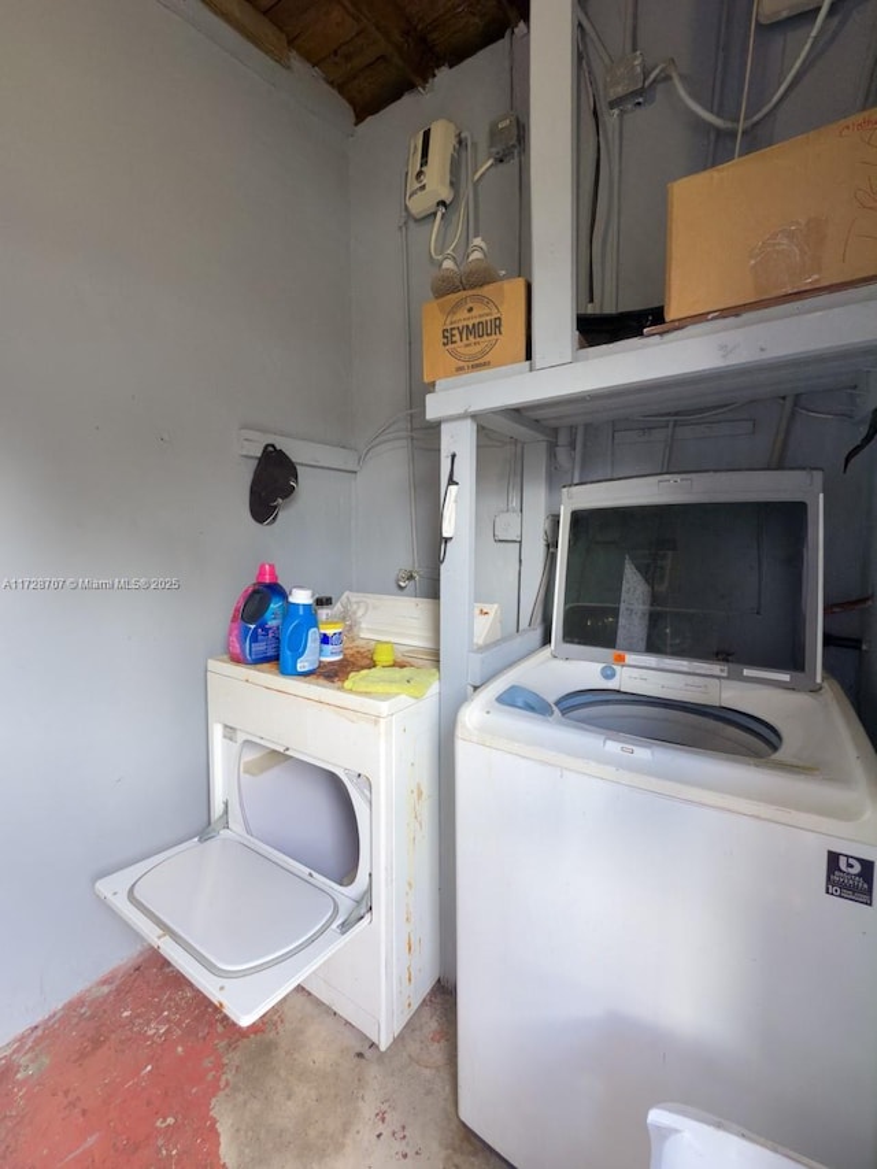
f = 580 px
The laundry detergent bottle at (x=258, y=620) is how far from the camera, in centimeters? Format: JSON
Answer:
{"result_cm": 174.0}
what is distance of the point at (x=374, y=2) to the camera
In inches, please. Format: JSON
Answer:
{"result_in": 72.6}
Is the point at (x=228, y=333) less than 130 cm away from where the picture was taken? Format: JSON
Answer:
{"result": false}
